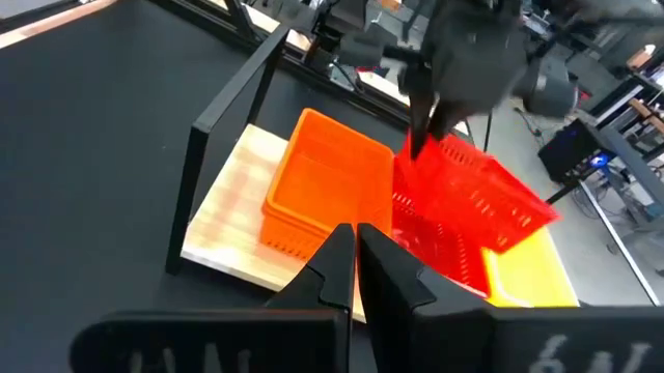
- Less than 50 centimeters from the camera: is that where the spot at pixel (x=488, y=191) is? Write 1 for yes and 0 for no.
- 1
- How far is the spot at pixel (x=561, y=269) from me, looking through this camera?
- 39.1 centimeters.
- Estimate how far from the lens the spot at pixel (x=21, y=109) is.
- 35.7 centimeters.
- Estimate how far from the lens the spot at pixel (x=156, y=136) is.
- 41.3 centimeters.
